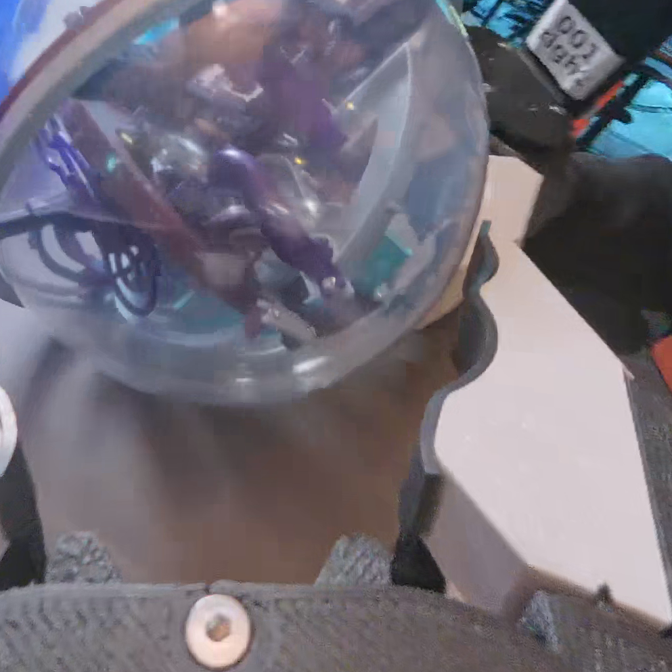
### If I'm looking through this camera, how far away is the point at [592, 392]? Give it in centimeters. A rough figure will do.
Approximately 9 centimeters.

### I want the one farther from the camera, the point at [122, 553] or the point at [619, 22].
The point at [619, 22].

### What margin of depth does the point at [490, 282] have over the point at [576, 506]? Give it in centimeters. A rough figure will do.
Approximately 4 centimeters.

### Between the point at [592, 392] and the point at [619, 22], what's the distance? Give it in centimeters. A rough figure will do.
Approximately 21 centimeters.

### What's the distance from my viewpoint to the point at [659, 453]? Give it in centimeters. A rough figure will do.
Approximately 9 centimeters.

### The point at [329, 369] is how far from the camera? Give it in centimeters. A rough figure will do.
Approximately 15 centimeters.

